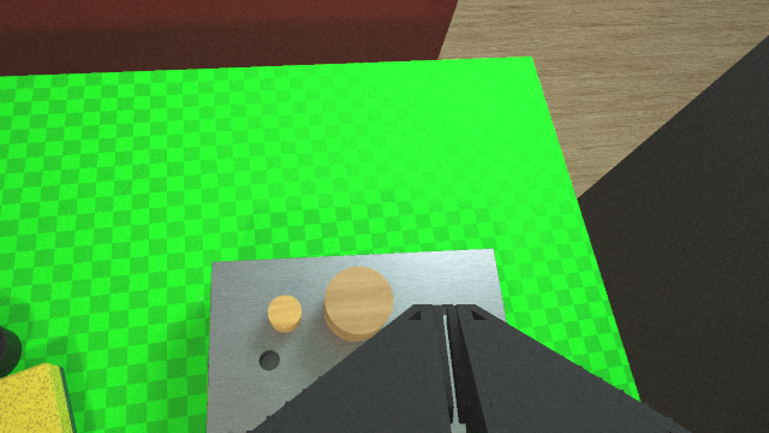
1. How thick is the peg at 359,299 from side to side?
4.3 centimeters
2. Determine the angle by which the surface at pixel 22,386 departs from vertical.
90°
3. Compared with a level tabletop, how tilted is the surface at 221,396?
0°
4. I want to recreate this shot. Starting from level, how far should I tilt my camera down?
66°
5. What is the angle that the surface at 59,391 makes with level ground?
89°
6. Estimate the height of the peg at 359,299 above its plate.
2.8 centimeters
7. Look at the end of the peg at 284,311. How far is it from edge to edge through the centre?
2.1 centimeters
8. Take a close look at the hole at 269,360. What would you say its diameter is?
1.3 centimeters
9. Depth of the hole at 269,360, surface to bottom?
1.8 centimeters
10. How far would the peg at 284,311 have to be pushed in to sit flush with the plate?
1.6 centimeters
